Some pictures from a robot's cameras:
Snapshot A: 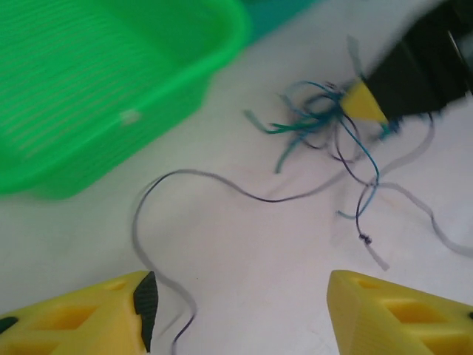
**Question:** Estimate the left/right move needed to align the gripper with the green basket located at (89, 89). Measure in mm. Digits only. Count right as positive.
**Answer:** -158

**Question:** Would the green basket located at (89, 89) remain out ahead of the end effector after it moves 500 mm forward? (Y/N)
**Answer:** N.

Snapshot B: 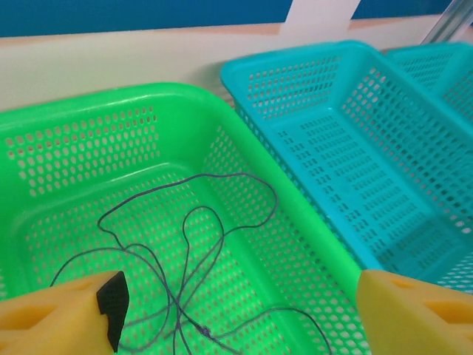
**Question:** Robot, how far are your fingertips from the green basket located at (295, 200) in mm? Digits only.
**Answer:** 163

